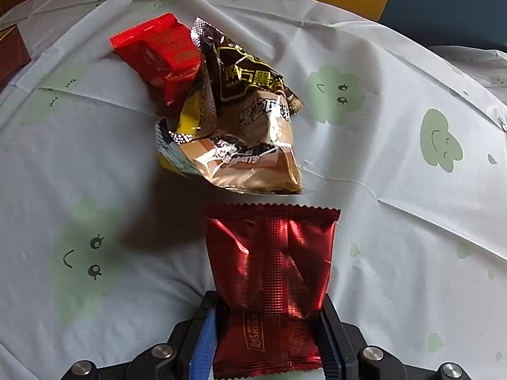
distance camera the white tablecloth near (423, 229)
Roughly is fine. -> About 6 inches.
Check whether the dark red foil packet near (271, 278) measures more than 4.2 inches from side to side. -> No.
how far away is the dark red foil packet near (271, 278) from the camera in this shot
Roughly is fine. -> I'd say 4 inches.
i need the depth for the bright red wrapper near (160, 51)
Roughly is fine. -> 6 inches.
